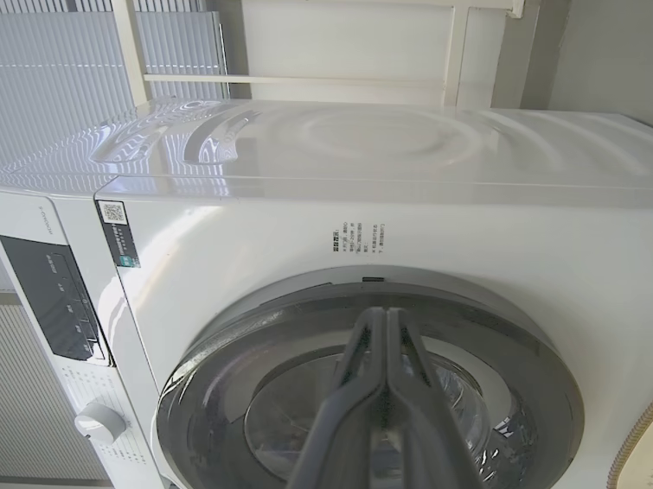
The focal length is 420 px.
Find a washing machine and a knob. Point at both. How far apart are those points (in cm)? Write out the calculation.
Washing machine: pixel (591, 255), depth: about 37.3 cm
Knob: pixel (99, 422), depth: about 46.2 cm
Gap across the image: about 53.5 cm
Depth gap = 46.2 - 37.3 = 8.9 cm
Total distance = sqrt(gap across the image^2 + depth gap^2) = sqrt(53.5^2 + 8.9^2) = 54.2 cm
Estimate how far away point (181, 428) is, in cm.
43.0
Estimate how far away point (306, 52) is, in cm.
102.5
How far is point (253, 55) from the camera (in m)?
1.027
